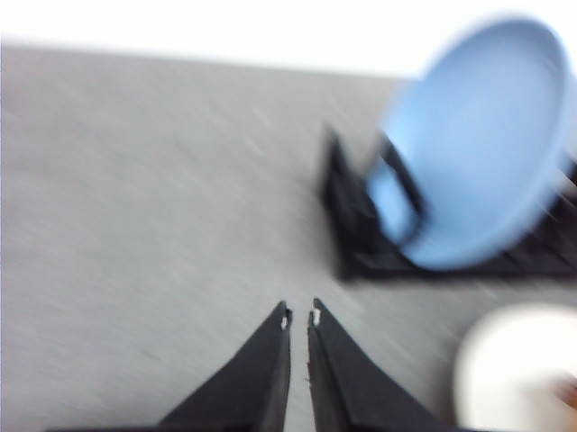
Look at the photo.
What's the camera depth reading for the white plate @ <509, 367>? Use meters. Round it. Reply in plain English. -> Around 0.29 m.
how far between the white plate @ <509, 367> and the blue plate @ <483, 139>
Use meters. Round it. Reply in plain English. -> Best guess: 0.18 m.
